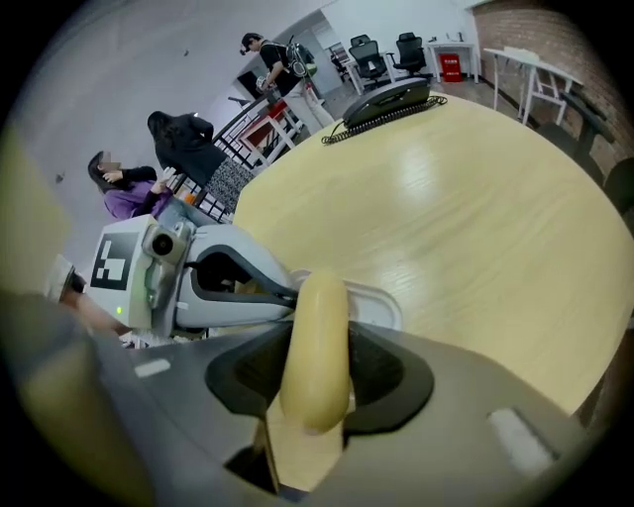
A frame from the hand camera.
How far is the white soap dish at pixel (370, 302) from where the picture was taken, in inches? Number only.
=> 4.5
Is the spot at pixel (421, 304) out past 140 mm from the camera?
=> No
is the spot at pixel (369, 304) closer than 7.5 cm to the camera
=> No
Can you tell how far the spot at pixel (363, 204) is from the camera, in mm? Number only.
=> 167
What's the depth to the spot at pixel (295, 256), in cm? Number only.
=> 18.2
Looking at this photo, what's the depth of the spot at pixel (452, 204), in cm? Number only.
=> 11.4
